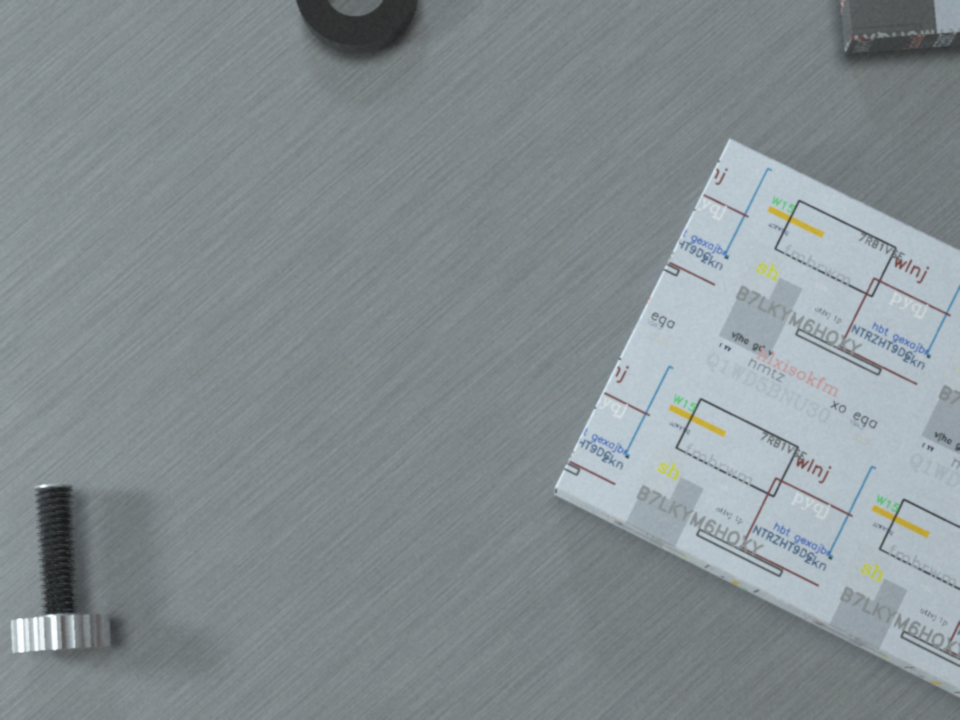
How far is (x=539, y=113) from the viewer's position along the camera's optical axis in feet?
4.546

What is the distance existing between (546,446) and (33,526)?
0.260m

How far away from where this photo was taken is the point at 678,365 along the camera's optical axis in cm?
131.9

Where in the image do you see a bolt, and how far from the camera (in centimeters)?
[57, 582], 133.2 centimeters

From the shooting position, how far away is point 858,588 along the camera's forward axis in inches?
51.37

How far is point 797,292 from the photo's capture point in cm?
132.2

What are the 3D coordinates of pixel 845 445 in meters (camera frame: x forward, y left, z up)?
(1.313, -0.176, -0.041)

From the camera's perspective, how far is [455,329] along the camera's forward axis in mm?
1374

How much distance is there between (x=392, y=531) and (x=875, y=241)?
27.8 centimetres

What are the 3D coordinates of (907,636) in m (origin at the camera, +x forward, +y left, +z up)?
(1.302, -0.204, -0.132)

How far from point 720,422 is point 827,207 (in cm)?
11.7

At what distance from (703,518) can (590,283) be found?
0.141 metres

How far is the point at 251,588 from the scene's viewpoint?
1.361 meters

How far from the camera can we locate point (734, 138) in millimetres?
1382

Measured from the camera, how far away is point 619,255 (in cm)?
137.6
